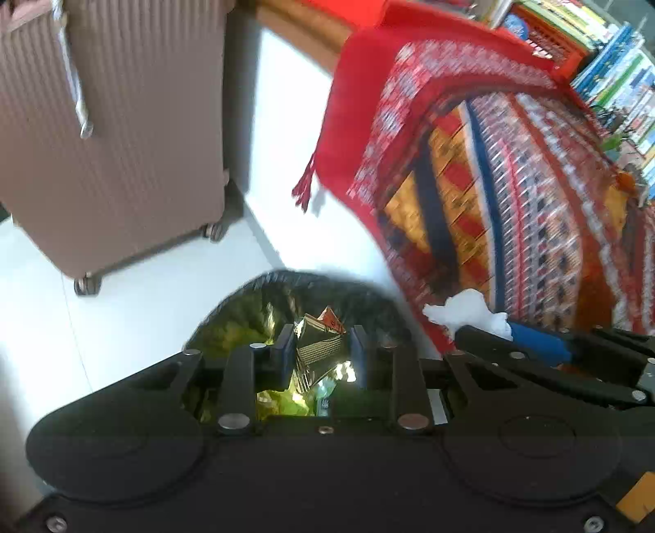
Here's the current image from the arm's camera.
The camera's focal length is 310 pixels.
In terms of distance to the camera, which is greater: pixel x=465, y=222 or pixel x=319, y=13? Answer in a sentence. -> Pixel x=319, y=13 is further away.
What is the true 3D distance from pixel x=540, y=138 to pixel x=465, y=222? No need to be exact. Tell me briefly. -> Roughly 131 mm.
How far back from the lens is pixel x=553, y=167? No need to be exact. Tell me briefly. -> Looks like 206 mm.
camera to pixel x=439, y=166 distance pls
No need to be exact. Tell me briefly. -> 225 mm or so.
Find the depth of pixel x=330, y=421. No need to be exact. Tell me briefly. -> Roughly 61 mm.
camera to pixel x=540, y=138 distance pls
No need to be exact. Tell me briefly. -> Roughly 230 mm.
Need depth of pixel x=416, y=324 from the camera. No need to be exact. Answer in a sentence. -> It's 373 mm away.
